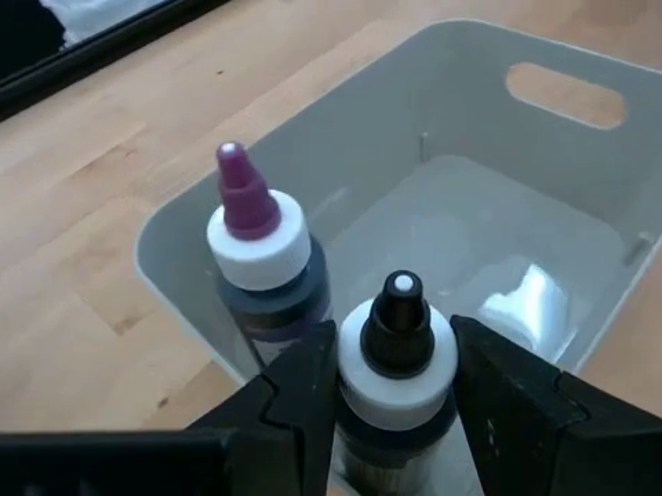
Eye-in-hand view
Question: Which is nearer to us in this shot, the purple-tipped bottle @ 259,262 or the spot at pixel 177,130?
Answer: The purple-tipped bottle @ 259,262

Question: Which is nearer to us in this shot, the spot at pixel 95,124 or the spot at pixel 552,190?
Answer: The spot at pixel 552,190

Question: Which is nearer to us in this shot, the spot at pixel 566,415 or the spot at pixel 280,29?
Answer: The spot at pixel 566,415

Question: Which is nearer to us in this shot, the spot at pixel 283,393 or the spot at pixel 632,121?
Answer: The spot at pixel 283,393

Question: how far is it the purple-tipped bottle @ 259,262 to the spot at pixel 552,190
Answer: 18.0cm

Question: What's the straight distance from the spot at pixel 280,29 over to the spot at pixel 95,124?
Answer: 16.0cm

